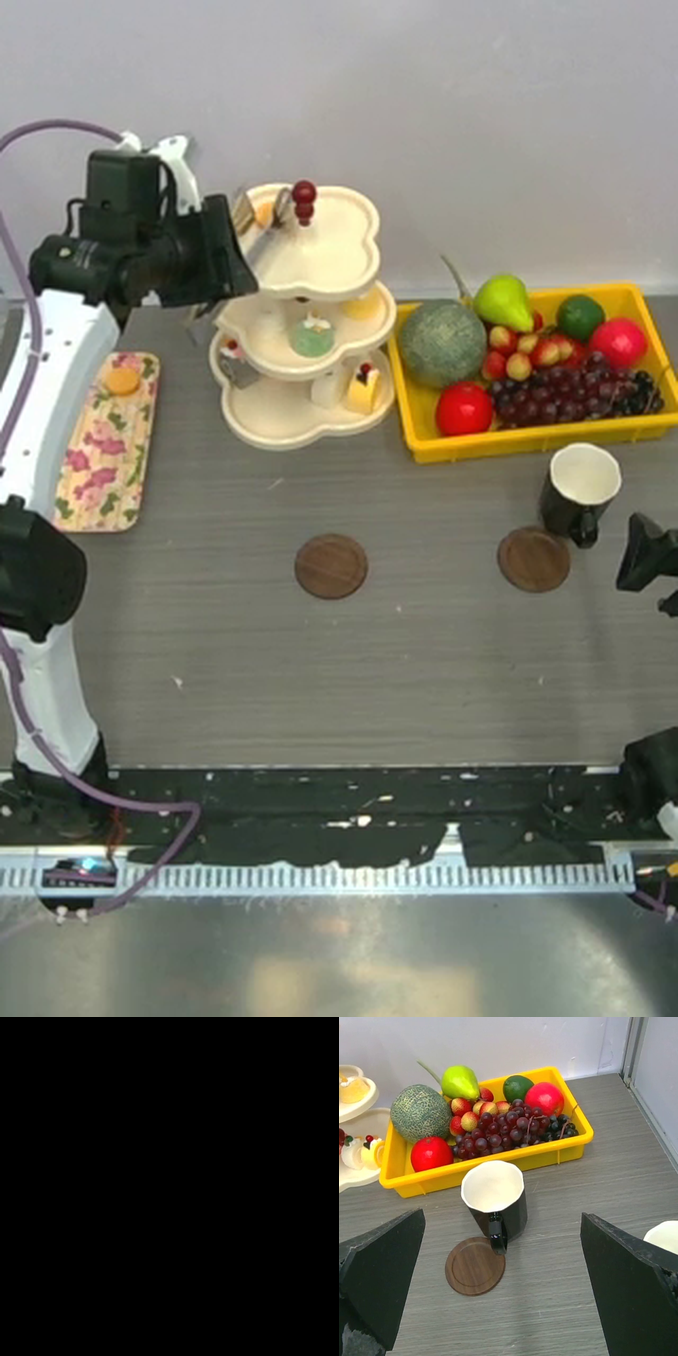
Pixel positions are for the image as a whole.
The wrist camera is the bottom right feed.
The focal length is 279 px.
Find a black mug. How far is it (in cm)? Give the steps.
Location: (494, 1196)
Edge pixels: (480, 1166), (521, 1234)
Apparent size = sqrt((521 - 480)^2 + (1234 - 1166)^2) = 79 px
True size: about 11.5 cm
Depth = focal length * true size / apparent size = 279 * 11.5 / 79 = 40.6 cm
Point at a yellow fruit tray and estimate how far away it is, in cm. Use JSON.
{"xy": [437, 1181], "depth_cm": 48.6}
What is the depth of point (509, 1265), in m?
0.404
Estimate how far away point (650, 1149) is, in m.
0.504
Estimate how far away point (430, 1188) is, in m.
0.501
